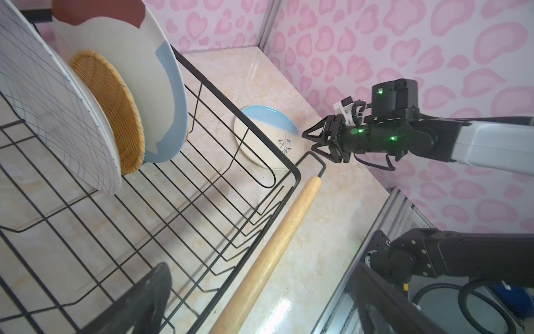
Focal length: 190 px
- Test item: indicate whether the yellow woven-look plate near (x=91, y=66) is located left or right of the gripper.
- Left.
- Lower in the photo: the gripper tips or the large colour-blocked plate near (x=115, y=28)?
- The gripper tips.
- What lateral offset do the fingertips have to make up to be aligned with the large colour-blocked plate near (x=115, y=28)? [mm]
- 183 millimeters to the left.
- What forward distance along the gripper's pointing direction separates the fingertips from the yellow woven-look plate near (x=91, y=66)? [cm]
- 23.6 centimeters.
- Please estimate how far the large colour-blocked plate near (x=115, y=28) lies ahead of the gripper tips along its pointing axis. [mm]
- 233 millimeters.
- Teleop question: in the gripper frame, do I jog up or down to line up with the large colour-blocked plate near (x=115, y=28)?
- Up.
